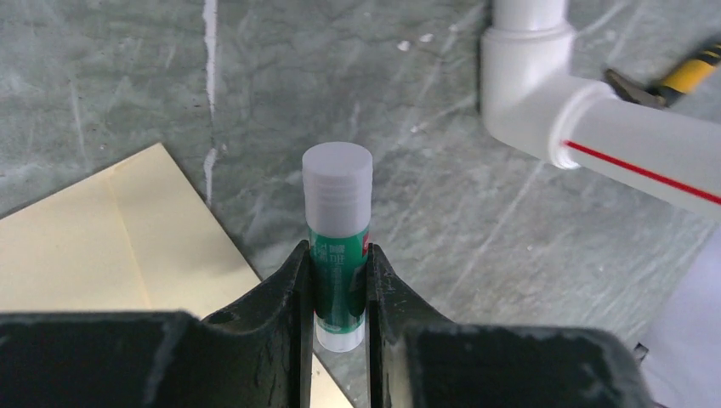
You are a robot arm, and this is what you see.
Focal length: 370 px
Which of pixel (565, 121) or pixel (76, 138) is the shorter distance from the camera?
Pixel (76, 138).
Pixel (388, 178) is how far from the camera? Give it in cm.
16.7 cm.
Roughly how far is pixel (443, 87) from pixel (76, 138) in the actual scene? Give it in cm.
13.4 cm.
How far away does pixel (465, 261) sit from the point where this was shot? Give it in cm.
22.7 cm.
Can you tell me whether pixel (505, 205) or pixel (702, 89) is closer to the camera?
Pixel (505, 205).
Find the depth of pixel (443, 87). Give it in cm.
15.9 cm.
